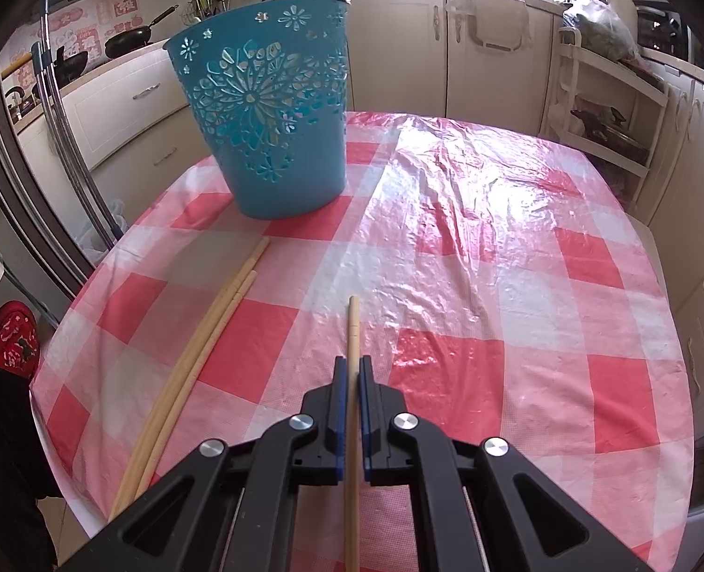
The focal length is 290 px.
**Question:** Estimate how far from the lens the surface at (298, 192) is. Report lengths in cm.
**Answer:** 19.8 centimetres

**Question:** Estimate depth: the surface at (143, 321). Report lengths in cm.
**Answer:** 15.7 centimetres

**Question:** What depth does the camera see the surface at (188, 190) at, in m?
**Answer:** 0.266 metres

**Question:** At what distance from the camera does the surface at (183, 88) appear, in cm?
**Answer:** 13.3 centimetres

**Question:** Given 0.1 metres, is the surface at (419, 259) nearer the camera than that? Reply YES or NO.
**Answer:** NO

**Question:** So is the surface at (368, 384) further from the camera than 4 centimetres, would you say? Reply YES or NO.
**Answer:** YES

